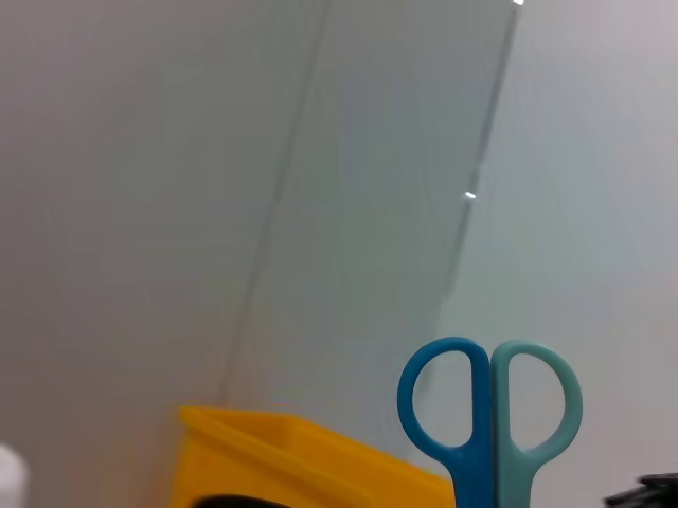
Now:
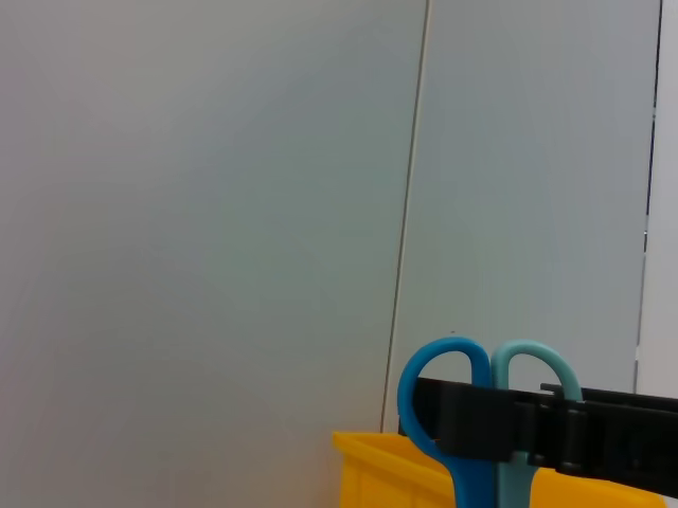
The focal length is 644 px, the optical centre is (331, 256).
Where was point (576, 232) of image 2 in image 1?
[408, 241]
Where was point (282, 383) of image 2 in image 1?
[132, 349]
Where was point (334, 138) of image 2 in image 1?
[229, 109]
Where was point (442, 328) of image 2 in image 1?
[287, 313]
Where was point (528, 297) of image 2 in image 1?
[360, 294]
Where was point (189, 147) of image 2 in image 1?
[85, 85]
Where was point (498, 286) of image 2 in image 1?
[339, 280]
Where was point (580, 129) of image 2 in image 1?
[429, 150]
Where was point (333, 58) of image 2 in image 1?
[243, 28]
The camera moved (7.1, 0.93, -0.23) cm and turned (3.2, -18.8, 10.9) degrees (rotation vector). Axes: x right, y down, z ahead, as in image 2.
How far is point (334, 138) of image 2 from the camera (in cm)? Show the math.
Same point in image 1: (229, 109)
Lens distortion: small
Without the rotation = (229, 109) rotated by (-3.2, 18.8, -10.9) degrees = (419, 149)
Disparity in x = 419 - 334 = 85 px
Pixels from centre = 419 - 331 = 88 px
Depth = (focal length · move right - pixels from centre · move ahead) / disparity = (644 · 7.1 - 88 · (-0.23)) / 85 = (4572.4 - (-20.24)) / 85 = 4592.64 / 85 = 54.0 cm
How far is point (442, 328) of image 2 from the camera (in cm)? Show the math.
Same point in image 1: (287, 313)
Lens distortion: small
Without the rotation = (287, 313) rotated by (-3.2, 18.8, -10.9) degrees = (517, 339)
Disparity in x = 517 - 442 = 75 px
Pixels from centre = 517 - 331 = 186 px
Depth = (focal length · move right - pixels from centre · move ahead) / disparity = (644 · 7.1 - 186 · (-0.23)) / 75 = (4572.4 - (-42.78)) / 75 = 4615.18 / 75 = 61.5 cm
